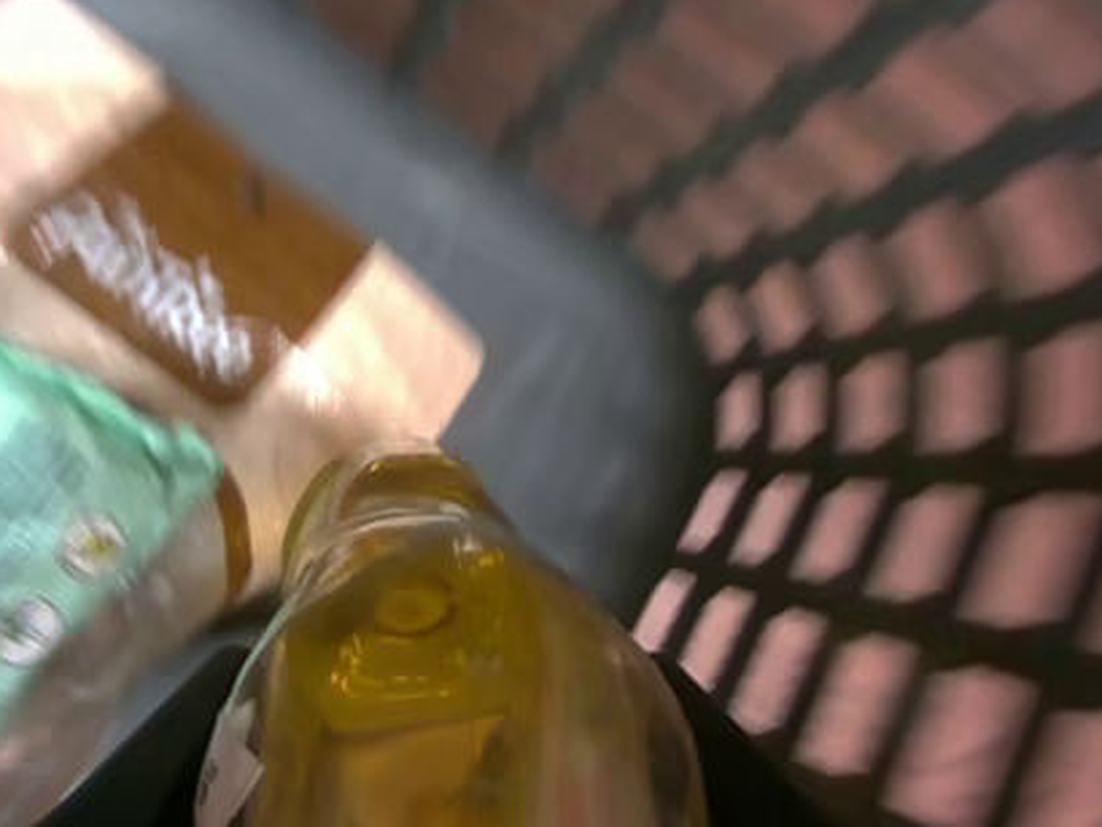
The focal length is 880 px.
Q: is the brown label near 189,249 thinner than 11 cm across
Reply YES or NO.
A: YES
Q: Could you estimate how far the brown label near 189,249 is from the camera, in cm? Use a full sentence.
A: Seen from the camera, the brown label near 189,249 lies at a depth of 20.9 cm.
